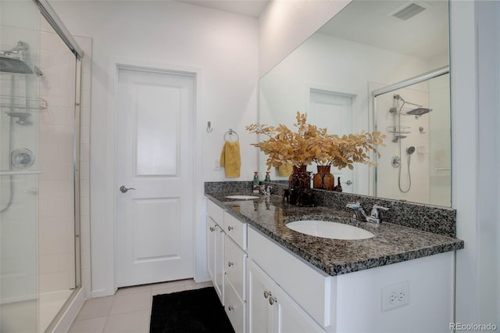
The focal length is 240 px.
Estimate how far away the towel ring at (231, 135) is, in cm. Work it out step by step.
Edge pixels: (223, 136), (239, 136)
Physical size ≈ 15.8 cm
Size in the image = 239 − 223 = 16 px
Distance = focal length × physical size ÷ size in the image = 240 × 15.8 ÷ 16 = 237.0 cm
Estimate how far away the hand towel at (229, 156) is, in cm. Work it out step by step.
Edge pixels: (230, 141), (230, 178)
Physical size ≈ 35.6 cm
Size in the image = 178 − 141 = 37 px
Distance = focal length × physical size ÷ size in the image = 240 × 35.6 ÷ 37 = 230.9 cm
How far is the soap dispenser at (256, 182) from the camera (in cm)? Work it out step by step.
Edge pixels: (256, 171), (255, 190)
Physical size ≈ 19.2 cm
Size in the image = √((256 − 255)² + (190 − 171)²) = 19 px
Distance = focal length × physical size ÷ size in the image = 240 × 19.2 ÷ 19 = 242.5 cm
